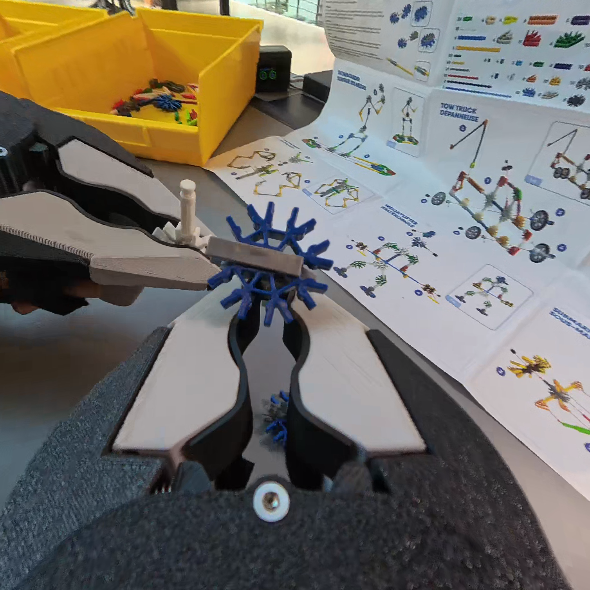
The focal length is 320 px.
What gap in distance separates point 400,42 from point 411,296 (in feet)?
0.872

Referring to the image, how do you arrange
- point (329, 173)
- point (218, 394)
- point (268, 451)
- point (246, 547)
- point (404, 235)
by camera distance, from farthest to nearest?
point (329, 173)
point (404, 235)
point (268, 451)
point (218, 394)
point (246, 547)

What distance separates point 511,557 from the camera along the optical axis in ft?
0.167

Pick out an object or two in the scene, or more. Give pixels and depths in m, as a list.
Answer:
- white toothed connector (175, 235): 0.146 m
- yellow bin (147, 87): 0.538 m
- blue snowflake connector (274, 286): 0.094 m

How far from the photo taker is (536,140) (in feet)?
0.953

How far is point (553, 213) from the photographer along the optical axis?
0.983 feet

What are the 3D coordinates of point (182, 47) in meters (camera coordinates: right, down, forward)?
(-0.189, -0.413, 0.521)

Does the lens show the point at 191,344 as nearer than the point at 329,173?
Yes

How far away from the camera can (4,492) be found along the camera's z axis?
15.5 cm

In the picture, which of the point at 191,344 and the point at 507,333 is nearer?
the point at 191,344

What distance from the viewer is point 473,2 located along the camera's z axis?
278 millimetres

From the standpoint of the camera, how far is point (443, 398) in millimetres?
77

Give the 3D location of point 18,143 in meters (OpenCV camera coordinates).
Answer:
(-0.121, -0.066, 0.130)

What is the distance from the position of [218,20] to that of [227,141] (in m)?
0.221

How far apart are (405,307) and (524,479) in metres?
0.132

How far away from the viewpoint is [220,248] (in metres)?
0.130

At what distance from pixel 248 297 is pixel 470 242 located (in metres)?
0.310

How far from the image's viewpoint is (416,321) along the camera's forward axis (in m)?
0.265
